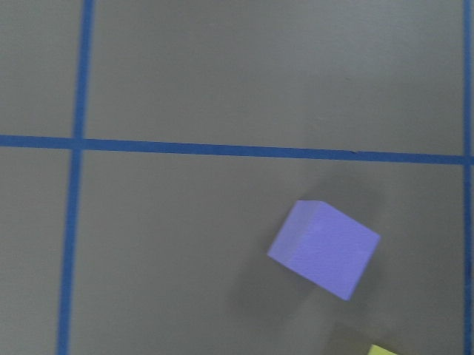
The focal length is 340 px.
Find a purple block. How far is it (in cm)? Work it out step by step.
Position in the image: (321, 244)
Endpoints: (285, 222), (364, 268)
Apparent span = sqrt((364 - 285)**2 + (268 - 222)**2) = 91 px
Physical span ~ 8.0 cm
Distance from the camera = focal length * physical span / apparent span = 340 * 8.0 / 91 = 29.9 cm
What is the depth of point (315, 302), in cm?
33.8
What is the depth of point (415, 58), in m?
0.37
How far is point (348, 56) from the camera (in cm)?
35.6
